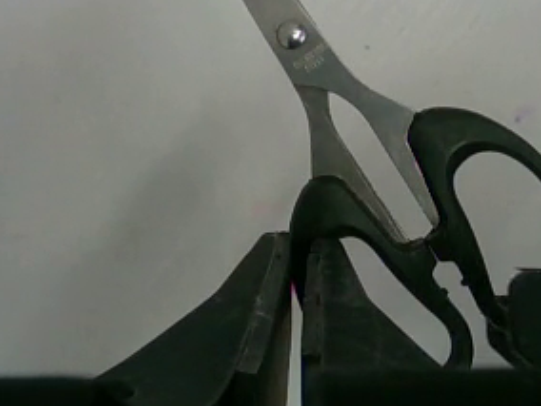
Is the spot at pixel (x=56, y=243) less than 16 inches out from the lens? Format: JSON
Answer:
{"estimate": true}
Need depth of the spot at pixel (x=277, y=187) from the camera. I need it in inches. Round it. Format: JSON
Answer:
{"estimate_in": 11}
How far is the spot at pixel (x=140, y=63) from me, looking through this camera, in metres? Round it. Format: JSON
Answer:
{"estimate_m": 0.26}
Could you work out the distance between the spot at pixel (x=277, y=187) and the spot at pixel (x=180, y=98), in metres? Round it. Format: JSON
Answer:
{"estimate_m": 0.05}
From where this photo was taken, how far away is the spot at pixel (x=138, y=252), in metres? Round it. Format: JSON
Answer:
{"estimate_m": 0.28}
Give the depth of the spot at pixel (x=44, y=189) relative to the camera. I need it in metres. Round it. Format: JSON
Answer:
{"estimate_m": 0.27}
